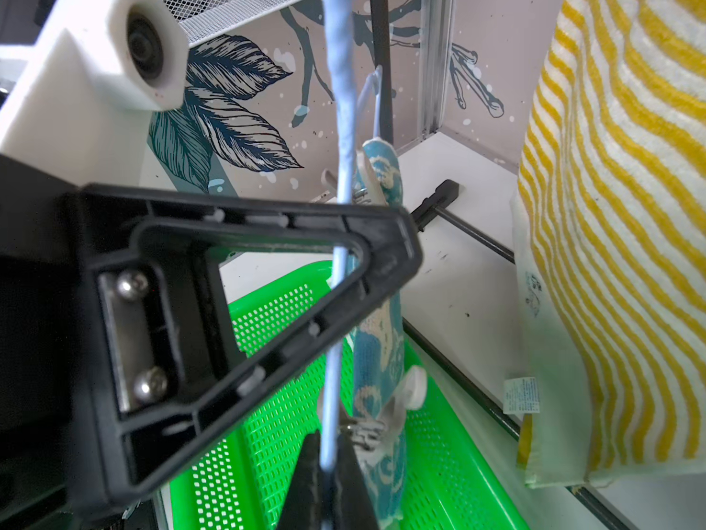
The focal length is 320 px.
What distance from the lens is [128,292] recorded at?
6.6 centimetres

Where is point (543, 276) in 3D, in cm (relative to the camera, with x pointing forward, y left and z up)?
(33.6, -18.6, -1.1)

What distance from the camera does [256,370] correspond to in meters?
0.07

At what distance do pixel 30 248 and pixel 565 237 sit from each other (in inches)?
12.84

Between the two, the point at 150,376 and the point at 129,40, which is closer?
the point at 150,376

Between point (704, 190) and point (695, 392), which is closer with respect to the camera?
point (704, 190)

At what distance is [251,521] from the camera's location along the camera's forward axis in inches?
13.57

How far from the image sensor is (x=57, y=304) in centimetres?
6.4

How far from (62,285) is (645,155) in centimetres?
25.6

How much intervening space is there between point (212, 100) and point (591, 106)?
1.529 feet

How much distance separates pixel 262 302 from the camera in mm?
409

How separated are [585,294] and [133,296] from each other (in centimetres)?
29.8

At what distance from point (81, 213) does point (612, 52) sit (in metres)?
0.28

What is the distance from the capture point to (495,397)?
0.40 m

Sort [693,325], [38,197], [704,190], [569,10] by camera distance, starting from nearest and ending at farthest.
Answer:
1. [38,197]
2. [704,190]
3. [693,325]
4. [569,10]

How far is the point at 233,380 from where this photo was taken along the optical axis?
0.07m

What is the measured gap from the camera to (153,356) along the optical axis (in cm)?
6.9

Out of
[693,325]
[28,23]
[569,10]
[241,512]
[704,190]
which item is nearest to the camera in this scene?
[28,23]

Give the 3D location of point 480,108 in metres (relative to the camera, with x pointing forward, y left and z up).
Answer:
(0.654, -0.246, 0.285)

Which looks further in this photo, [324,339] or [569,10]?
[569,10]

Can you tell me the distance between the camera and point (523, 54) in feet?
1.78

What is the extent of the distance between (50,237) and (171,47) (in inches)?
3.29

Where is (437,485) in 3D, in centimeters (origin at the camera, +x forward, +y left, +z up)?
(34.4, -8.6, -21.4)
